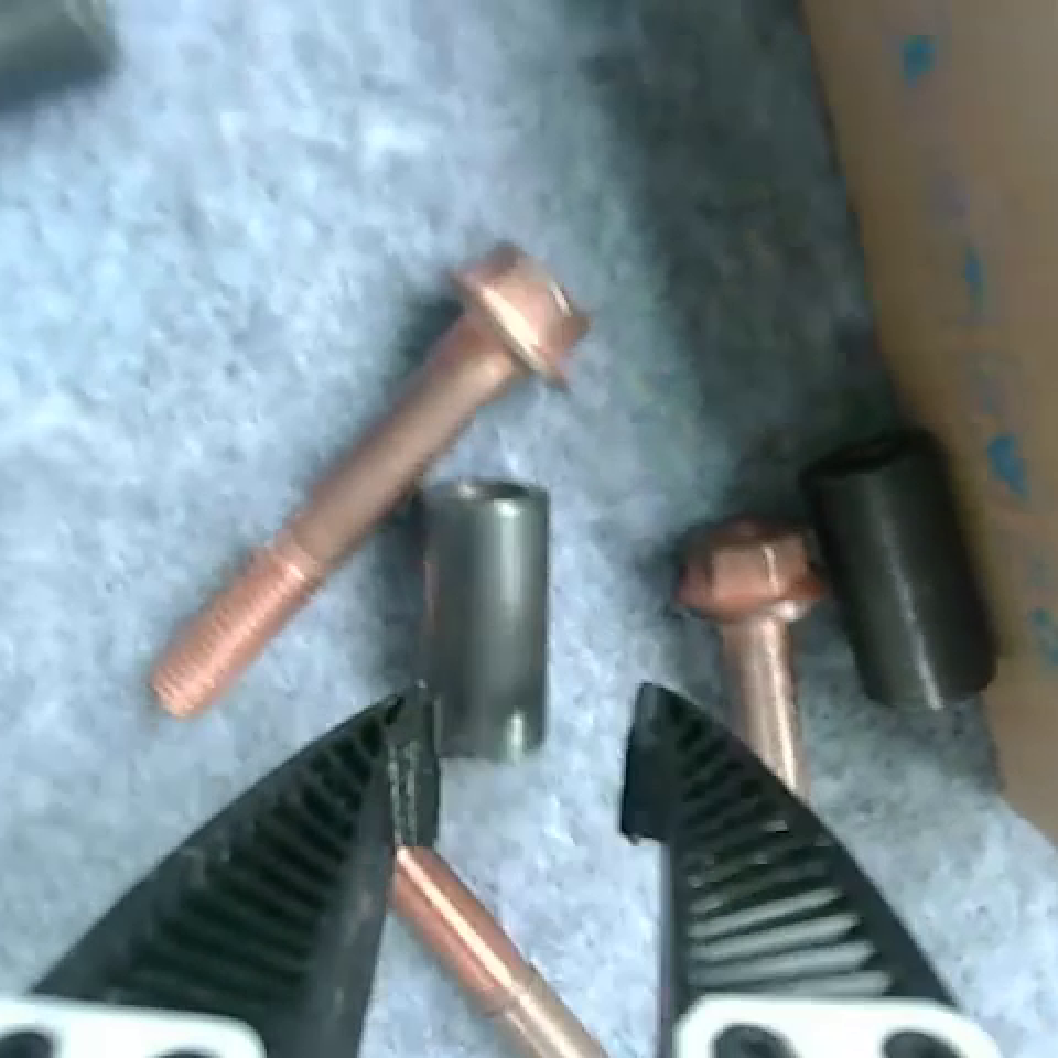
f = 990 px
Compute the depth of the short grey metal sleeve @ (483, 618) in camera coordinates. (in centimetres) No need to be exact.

13 centimetres

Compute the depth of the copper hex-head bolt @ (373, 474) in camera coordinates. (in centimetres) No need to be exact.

13 centimetres

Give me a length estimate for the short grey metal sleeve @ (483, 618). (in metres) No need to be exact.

0.04 metres

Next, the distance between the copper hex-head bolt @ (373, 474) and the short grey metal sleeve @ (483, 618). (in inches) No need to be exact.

1 inch

